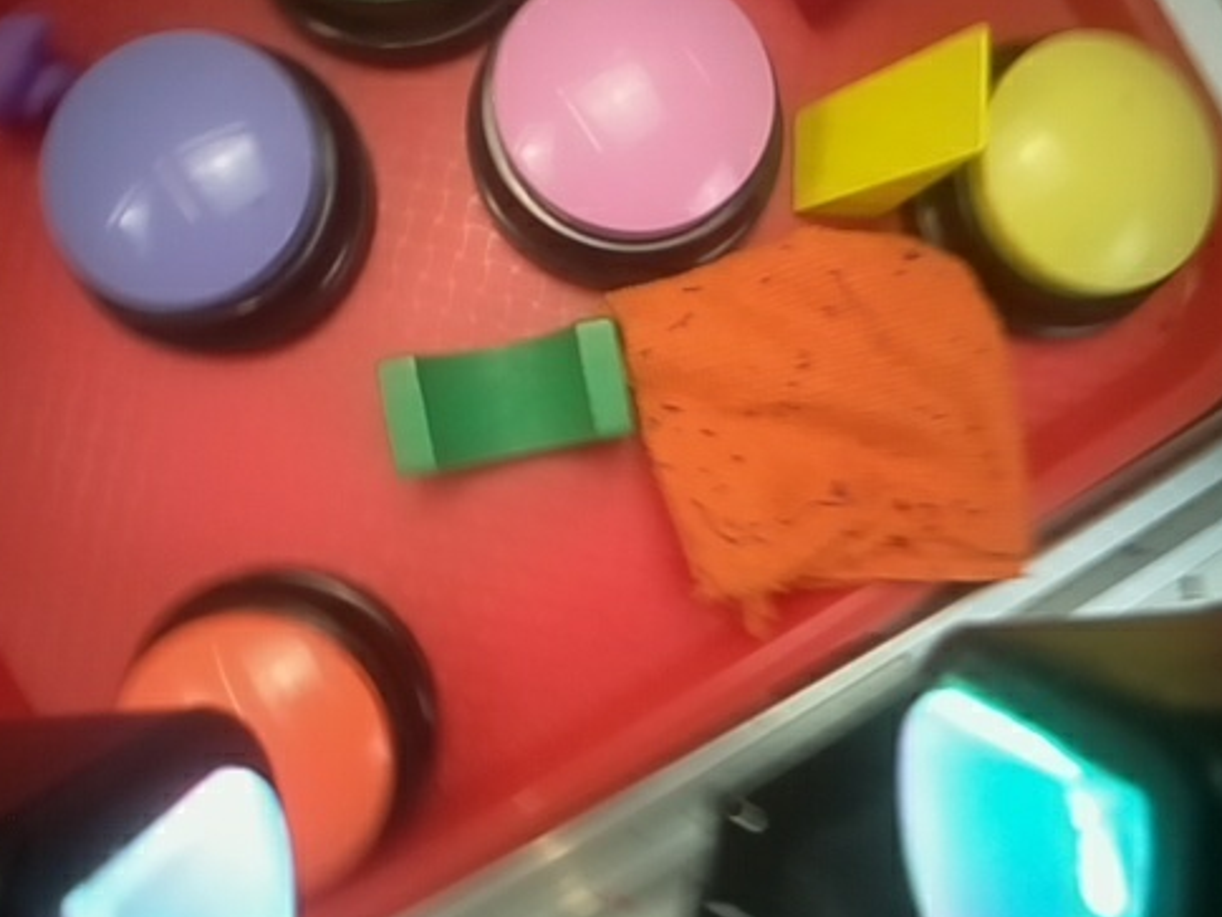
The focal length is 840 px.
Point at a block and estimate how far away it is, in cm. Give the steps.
Position in the image: (506, 397)
Edge pixels: (387, 424), (627, 375)
Size in pixels = sqrt((627 - 387)**2 + (424 - 375)**2) = 245 px
Physical size ~ 6.0 cm
Distance = focal length * physical size / size in pixels = 840 * 6.0 / 245 = 20.6 cm
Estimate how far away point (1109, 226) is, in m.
0.21
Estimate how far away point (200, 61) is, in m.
0.20
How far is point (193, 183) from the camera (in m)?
0.20
